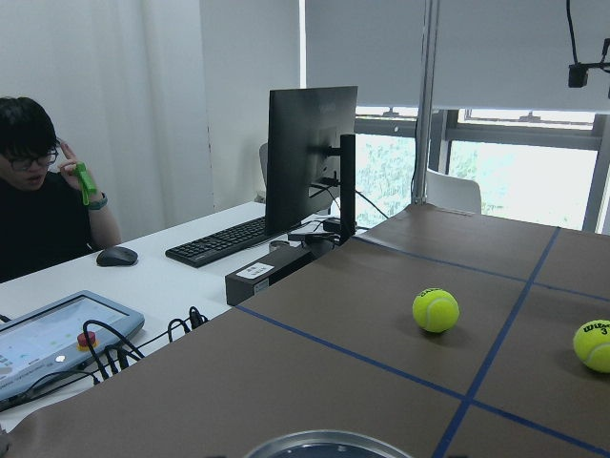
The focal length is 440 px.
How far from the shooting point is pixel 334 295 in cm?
80.0

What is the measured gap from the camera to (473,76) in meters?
2.31

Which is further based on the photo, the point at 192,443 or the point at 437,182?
the point at 437,182

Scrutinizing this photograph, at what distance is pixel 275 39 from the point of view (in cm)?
255.4

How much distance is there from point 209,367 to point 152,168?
2023 mm

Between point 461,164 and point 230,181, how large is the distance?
1384mm

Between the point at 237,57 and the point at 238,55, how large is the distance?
0.01m

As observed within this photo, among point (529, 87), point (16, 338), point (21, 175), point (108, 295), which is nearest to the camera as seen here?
point (16, 338)

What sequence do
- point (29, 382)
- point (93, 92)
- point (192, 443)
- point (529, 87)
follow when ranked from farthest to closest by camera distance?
point (93, 92)
point (529, 87)
point (29, 382)
point (192, 443)

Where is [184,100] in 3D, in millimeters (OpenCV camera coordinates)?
(-614, -662, 2252)

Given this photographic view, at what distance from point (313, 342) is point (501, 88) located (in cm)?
208.4

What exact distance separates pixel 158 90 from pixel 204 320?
184.8 cm

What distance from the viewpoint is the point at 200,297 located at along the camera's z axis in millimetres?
1012

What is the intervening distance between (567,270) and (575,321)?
21.6 centimetres

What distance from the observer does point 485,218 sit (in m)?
1.22

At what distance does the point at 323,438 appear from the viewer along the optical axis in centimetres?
47.4

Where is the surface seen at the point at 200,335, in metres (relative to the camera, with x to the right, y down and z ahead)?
(-0.160, 0.161, 0.679)

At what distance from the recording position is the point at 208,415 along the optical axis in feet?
1.70

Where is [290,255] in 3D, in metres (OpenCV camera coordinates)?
(-0.036, 0.060, 1.073)

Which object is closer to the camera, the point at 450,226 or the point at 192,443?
the point at 192,443

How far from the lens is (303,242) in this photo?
3.987ft

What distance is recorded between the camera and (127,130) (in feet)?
7.95

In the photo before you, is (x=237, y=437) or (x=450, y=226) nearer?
(x=237, y=437)
